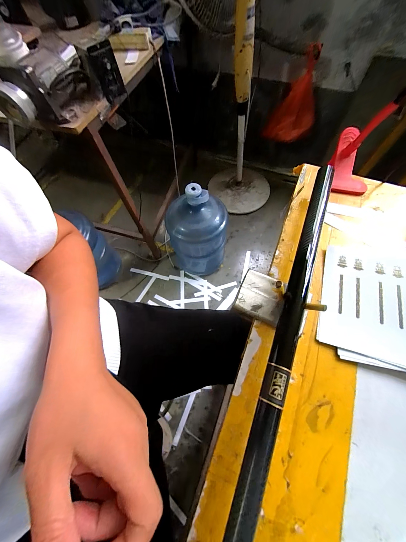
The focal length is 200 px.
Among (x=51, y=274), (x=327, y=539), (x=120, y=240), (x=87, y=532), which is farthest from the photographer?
(x=120, y=240)

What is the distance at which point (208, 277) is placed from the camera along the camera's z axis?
3.392ft

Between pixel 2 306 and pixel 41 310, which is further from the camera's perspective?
pixel 41 310

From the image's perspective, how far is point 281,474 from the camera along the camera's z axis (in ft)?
0.577

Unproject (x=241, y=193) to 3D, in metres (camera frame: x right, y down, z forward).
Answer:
(0.231, -0.467, 1.186)

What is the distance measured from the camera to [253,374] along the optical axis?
0.686 feet

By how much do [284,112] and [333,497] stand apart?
51.47 inches

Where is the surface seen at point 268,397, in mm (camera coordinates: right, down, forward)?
(56, 108, 169)

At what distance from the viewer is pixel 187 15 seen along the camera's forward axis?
678mm

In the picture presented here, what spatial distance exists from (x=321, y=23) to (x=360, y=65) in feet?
0.740

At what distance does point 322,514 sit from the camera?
0.541 ft

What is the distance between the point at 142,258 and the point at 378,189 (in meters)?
1.006

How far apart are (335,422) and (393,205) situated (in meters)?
0.310

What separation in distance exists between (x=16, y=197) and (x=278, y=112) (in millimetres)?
1237

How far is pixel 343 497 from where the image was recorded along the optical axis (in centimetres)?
16.9

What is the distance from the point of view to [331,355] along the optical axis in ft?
0.703

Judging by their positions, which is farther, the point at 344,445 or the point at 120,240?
the point at 120,240

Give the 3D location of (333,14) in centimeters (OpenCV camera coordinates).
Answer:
(49.9, -98.3, 74.6)

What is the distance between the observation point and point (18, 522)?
0.741 feet

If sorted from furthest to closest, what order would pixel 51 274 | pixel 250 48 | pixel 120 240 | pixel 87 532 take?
pixel 120 240 → pixel 250 48 → pixel 51 274 → pixel 87 532

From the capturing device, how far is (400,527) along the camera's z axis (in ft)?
0.526

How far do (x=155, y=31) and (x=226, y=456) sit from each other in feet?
3.531
